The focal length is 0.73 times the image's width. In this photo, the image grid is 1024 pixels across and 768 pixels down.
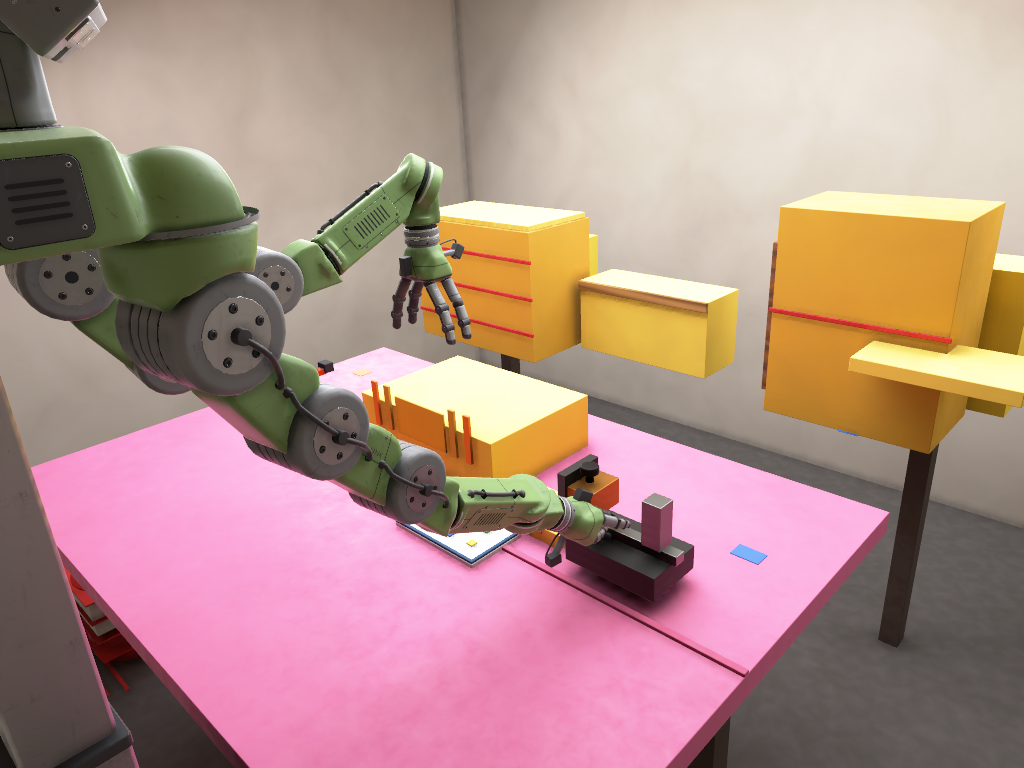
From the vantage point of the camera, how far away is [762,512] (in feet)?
5.226

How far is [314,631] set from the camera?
131.7 centimetres

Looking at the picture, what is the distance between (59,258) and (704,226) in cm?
281.2

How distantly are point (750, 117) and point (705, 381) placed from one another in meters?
1.180

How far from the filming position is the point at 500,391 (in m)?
1.914

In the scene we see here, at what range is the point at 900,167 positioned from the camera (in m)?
2.676

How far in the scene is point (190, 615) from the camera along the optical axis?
1.375 m

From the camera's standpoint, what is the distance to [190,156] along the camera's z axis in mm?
622

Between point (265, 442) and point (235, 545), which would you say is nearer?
point (265, 442)

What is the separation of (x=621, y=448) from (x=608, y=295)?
0.711 meters

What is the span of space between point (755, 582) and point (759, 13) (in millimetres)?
2351

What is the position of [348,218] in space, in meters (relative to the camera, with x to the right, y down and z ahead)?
(-0.254, -0.257, 1.169)

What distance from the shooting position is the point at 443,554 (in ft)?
4.957

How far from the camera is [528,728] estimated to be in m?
1.099

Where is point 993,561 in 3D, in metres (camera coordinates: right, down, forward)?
(1.658, 0.611, 2.592)

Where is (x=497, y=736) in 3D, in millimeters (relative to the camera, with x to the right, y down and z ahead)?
(-21, 510, 1088)

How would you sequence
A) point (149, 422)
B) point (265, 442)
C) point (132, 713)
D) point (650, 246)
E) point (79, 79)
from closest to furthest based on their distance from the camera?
1. point (265, 442)
2. point (132, 713)
3. point (79, 79)
4. point (149, 422)
5. point (650, 246)

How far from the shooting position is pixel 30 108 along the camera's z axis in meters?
0.701

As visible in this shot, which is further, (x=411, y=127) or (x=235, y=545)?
(x=411, y=127)

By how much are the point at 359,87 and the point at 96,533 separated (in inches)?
103.70

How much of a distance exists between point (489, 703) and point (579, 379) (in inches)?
119.17

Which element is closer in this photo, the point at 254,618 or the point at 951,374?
the point at 254,618

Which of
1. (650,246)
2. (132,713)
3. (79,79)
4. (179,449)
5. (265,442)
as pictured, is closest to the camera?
(265,442)
